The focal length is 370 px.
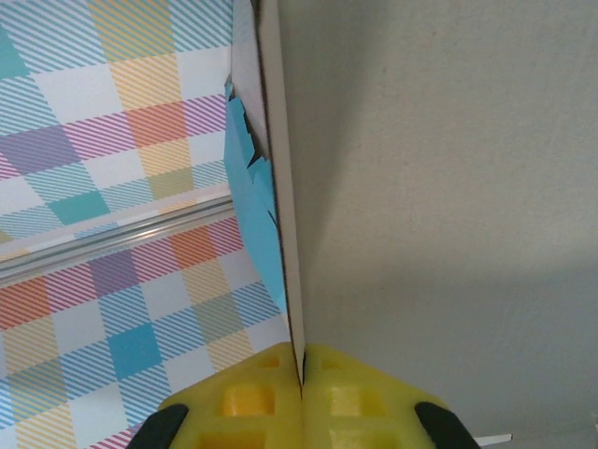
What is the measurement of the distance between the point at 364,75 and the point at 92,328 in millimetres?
817

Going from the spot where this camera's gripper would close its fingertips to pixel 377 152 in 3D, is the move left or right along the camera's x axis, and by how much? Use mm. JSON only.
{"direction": "right", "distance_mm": 19}

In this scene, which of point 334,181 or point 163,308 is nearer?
point 334,181

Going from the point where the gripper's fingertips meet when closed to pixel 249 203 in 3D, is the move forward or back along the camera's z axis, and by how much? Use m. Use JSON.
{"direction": "forward", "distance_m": 0.467}

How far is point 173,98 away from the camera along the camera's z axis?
563 millimetres

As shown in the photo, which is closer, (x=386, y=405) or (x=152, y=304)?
(x=386, y=405)

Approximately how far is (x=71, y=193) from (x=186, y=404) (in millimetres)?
707

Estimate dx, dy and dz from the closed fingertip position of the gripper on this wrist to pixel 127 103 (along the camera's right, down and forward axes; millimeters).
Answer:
(-247, -215, 444)

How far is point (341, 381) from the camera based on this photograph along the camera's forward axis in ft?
0.23

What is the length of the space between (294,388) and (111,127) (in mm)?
597

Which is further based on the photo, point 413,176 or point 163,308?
point 163,308

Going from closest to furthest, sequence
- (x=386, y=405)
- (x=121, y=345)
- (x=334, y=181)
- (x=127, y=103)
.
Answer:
(x=386, y=405) → (x=334, y=181) → (x=127, y=103) → (x=121, y=345)

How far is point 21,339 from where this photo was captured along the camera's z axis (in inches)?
27.83

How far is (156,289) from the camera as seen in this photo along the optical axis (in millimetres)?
791

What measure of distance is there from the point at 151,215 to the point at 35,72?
1.357 ft

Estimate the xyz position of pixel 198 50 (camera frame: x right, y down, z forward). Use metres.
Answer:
(-0.134, -0.243, 0.507)

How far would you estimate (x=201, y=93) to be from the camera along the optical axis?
57.5cm

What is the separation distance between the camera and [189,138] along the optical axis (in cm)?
65.6

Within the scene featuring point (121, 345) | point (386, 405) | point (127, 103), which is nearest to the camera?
point (386, 405)

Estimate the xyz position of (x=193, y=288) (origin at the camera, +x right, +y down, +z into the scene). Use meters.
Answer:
(-0.221, 0.138, 0.805)

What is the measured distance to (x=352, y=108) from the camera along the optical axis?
3.28 inches

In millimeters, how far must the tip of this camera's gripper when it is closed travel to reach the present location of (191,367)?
721

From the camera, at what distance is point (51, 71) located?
44.9 cm

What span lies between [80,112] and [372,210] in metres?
0.55

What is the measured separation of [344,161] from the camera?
0.289 feet

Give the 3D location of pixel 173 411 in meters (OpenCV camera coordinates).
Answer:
(-0.021, 0.032, 0.062)

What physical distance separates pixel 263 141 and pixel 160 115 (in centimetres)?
19.1
